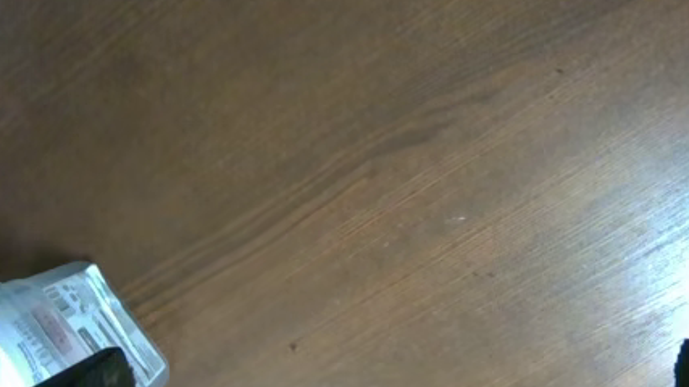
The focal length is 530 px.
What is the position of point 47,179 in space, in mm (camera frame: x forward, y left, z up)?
(396, 214, 10)

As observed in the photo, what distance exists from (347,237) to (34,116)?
241 mm

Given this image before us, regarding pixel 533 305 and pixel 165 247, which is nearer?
pixel 533 305

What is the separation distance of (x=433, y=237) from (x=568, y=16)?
17.4 centimetres

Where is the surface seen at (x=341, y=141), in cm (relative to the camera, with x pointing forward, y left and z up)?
(36.3, 0.1, 3.6)

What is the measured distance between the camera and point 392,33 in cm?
34.8

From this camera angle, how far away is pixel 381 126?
358 millimetres

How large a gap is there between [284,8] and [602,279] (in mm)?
289

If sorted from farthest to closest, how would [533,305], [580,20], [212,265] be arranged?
1. [212,265]
2. [533,305]
3. [580,20]

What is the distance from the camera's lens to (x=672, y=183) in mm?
338

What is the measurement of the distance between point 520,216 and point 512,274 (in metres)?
0.042

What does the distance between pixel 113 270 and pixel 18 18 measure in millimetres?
190

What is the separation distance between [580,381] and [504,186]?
155 millimetres

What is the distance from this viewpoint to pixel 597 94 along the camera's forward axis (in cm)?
33.7

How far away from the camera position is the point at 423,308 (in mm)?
374

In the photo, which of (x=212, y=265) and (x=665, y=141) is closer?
(x=665, y=141)

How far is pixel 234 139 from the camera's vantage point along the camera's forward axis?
14.68 inches

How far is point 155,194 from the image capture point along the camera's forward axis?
1.267ft

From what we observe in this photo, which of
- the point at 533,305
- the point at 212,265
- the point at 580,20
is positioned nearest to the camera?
the point at 580,20

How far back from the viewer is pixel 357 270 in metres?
0.376

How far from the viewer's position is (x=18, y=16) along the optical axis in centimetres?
38.1

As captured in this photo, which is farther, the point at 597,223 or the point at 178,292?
the point at 178,292

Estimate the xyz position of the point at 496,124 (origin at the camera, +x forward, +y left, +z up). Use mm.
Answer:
(348, -104, 47)
